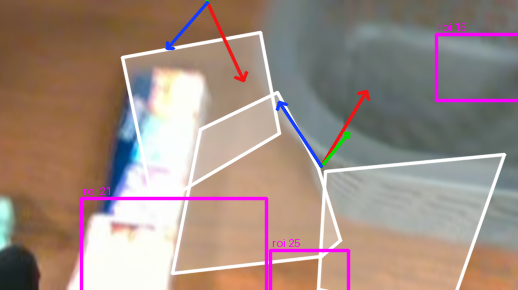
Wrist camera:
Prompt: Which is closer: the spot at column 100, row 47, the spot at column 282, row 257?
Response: spot at column 282, row 257

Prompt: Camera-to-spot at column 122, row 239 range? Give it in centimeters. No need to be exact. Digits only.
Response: 41

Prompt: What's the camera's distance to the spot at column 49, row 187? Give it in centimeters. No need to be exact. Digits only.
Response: 49

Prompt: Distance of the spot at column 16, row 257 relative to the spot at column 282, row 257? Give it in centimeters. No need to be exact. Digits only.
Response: 39

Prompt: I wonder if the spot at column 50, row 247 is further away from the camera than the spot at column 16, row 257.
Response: Yes.

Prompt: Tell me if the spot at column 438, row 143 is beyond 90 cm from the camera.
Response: No.

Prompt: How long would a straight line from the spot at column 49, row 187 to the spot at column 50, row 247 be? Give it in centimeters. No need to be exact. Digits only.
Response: 6

